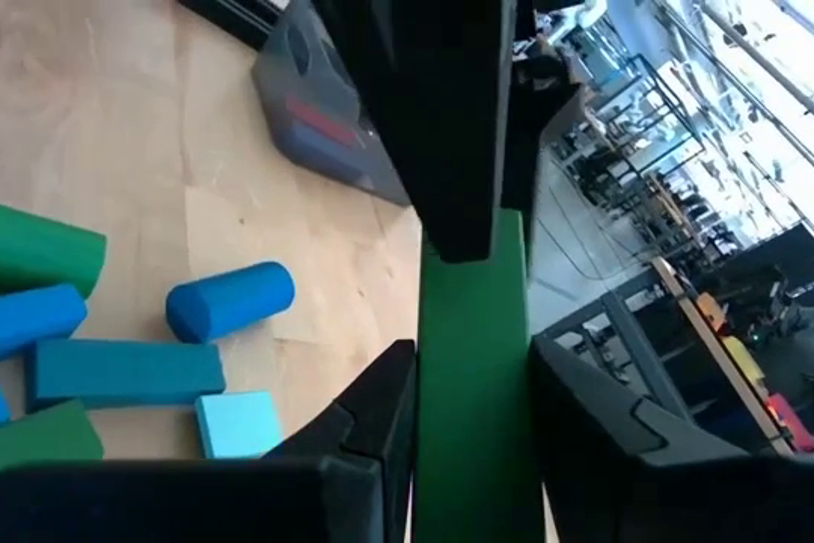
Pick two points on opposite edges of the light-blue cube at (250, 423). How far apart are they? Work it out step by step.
Actual size ≈ 3.5 cm
Endpoints: (201, 429), (277, 421)
Size in pixels = √((277 − 201)² + (429 − 421)²) = 76 px
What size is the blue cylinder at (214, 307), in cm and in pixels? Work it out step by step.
Actual size ≈ 6.6 cm
Endpoints: (168, 320), (293, 285)
Size in pixels = √((293 − 168)² + (320 − 285)²) = 130 px
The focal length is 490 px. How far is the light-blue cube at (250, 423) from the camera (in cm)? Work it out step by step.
Depth = focal length × actual size / size in pixels = 490 × 3.5 / 76 = 22.6 cm
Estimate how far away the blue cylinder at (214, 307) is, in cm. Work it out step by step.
Depth = focal length × actual size / size in pixels = 490 × 6.6 / 130 = 24.9 cm
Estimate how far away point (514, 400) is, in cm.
9.6
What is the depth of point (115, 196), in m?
0.251
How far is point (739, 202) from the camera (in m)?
3.840
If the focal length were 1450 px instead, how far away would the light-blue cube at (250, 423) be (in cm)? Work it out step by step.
Depth = focal length × actual size / size in pixels = 1450 × 3.5 / 76 = 66.8 cm
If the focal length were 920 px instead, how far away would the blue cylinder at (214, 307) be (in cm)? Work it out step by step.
Depth = focal length × actual size / size in pixels = 920 × 6.6 / 130 = 46.7 cm
